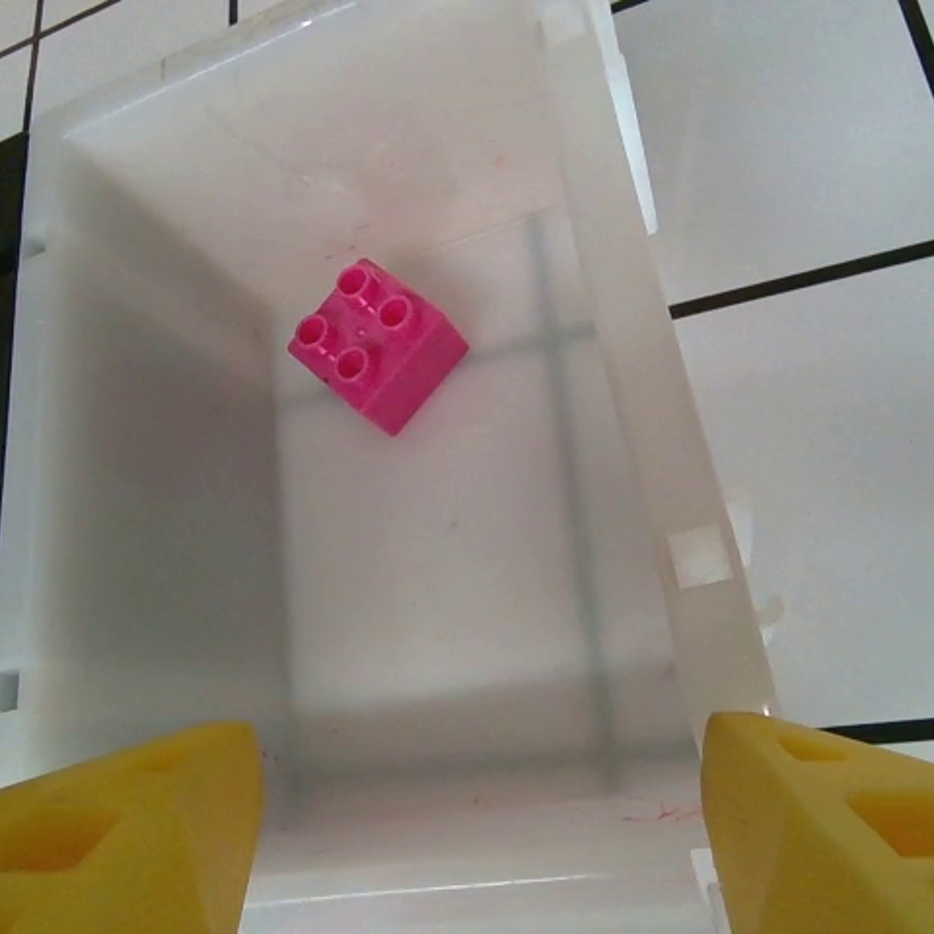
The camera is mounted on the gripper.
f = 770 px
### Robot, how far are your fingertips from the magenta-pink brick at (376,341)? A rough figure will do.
It's 12 centimetres.

